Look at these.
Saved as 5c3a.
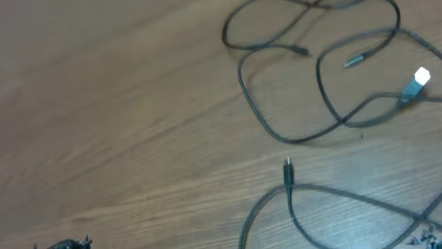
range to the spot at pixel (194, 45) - 605 millimetres
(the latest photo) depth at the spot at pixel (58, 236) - 517 millimetres
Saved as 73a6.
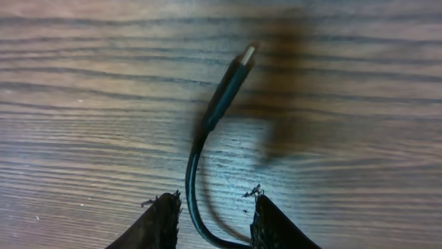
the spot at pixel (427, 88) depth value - 84 millimetres
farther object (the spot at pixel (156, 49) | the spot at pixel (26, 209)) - The spot at pixel (26, 209)
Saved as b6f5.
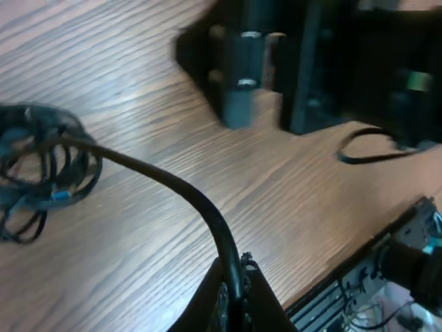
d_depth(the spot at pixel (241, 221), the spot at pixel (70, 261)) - 72 millimetres
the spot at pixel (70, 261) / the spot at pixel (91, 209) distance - 60 millimetres
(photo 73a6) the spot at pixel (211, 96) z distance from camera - 100 millimetres
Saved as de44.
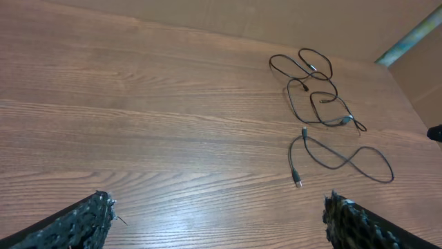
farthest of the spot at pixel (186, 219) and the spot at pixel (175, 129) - The spot at pixel (175, 129)
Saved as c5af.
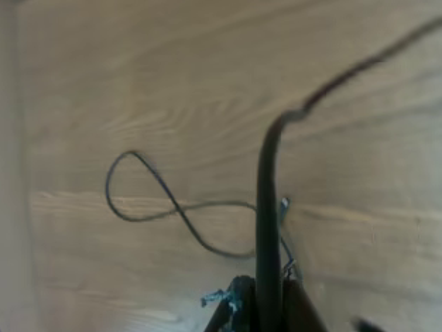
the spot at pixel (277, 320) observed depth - 80 millimetres
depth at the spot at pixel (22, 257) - 976 millimetres
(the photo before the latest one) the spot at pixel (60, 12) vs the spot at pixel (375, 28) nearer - The spot at pixel (60, 12)
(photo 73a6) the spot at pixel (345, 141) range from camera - 98 millimetres
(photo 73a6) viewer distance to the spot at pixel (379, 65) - 84 millimetres
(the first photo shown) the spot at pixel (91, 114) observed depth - 626 millimetres
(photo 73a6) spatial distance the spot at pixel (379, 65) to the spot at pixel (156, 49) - 89 millimetres
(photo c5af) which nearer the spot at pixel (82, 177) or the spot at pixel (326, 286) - The spot at pixel (326, 286)
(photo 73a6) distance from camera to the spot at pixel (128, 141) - 117 millimetres
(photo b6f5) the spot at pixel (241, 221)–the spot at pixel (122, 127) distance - 193 millimetres
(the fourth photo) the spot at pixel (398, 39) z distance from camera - 936 millimetres
